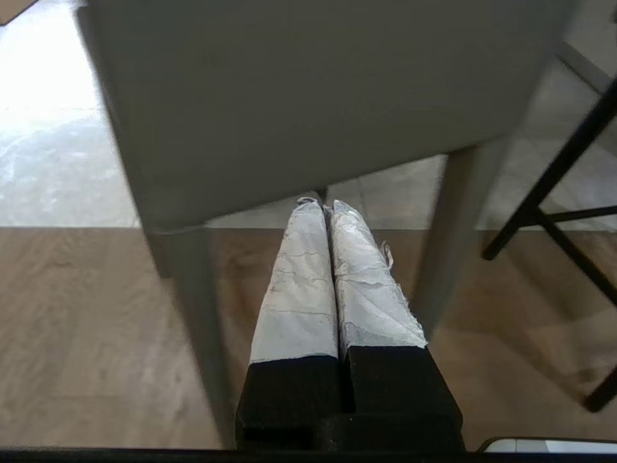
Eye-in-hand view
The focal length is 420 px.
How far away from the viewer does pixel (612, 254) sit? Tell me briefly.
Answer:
41.4 inches.
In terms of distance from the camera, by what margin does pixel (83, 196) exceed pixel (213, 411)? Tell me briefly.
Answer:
The gap is 21.9 inches.
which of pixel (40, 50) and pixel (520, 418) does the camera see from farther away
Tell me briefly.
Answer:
It's pixel (40, 50).
